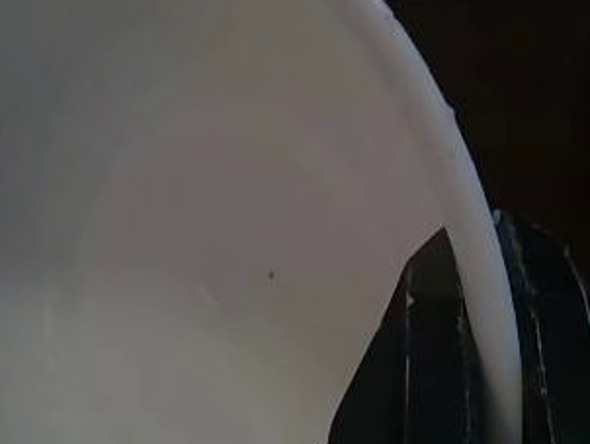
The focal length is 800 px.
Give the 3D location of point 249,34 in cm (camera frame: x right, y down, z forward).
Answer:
(-0.6, -2.5, 10.8)

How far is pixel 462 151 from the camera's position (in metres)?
0.07

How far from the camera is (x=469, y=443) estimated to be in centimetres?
6.8

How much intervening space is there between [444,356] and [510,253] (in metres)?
0.02

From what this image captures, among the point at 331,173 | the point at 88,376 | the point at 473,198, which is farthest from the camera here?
the point at 88,376

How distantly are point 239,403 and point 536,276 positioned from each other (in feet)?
0.23

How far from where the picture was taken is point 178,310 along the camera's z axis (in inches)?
5.66

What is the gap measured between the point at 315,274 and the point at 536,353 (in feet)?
0.17

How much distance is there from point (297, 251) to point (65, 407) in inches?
2.36

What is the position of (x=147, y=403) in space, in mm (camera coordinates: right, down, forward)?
(-25, 31, 148)

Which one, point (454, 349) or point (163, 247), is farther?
point (163, 247)

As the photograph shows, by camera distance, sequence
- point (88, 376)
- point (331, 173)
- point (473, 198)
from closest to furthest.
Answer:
point (473, 198) < point (331, 173) < point (88, 376)

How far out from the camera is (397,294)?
3.23 inches

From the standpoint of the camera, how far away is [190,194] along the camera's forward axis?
0.13 meters

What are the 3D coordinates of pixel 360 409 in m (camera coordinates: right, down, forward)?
(0.006, 0.017, 0.075)

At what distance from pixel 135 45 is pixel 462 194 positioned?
6.9 centimetres

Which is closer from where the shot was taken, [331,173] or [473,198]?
[473,198]

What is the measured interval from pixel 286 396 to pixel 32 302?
0.05m

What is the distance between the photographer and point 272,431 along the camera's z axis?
0.13m

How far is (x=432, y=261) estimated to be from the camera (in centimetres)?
8.2

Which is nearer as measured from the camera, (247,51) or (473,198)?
(473,198)

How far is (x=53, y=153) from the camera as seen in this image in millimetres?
144

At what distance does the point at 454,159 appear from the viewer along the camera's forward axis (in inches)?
2.88
